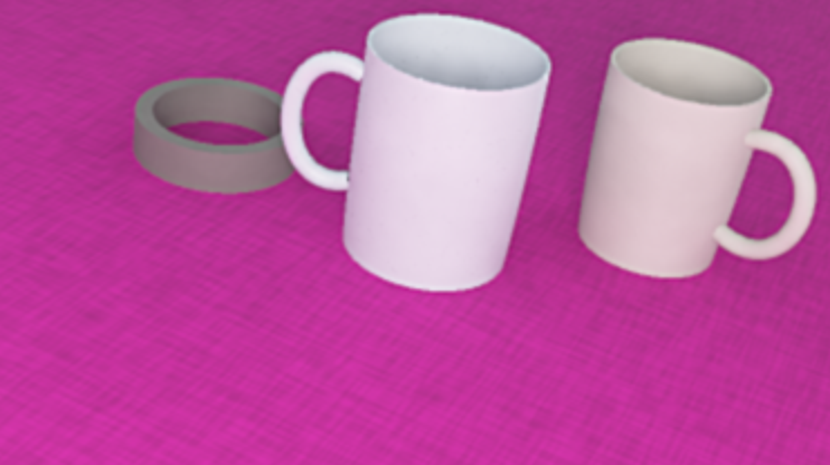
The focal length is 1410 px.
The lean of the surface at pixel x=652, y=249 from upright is 4 deg.
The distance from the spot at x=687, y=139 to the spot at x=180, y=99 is 29.1 cm.
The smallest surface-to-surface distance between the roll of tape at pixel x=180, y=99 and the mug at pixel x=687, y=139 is 15.8 cm.
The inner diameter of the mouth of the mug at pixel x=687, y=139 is 7.7 cm.
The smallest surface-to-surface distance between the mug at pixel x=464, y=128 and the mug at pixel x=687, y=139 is 4.3 cm.
